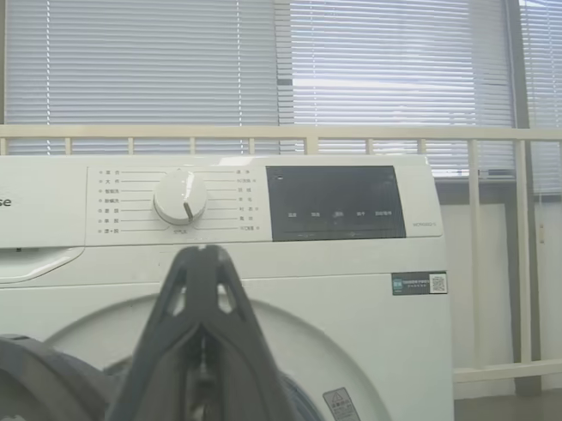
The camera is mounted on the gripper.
The vector from the closed blinds seen at (146, 9) to the washing machine seen at (8, 284) has a length of 118 cm.
As far as I can tell, the washing machine seen at (8, 284) is 36 cm from the camera.
From where the picture was taken, the closed blinds seen at (146, 9) are about 128 cm away.
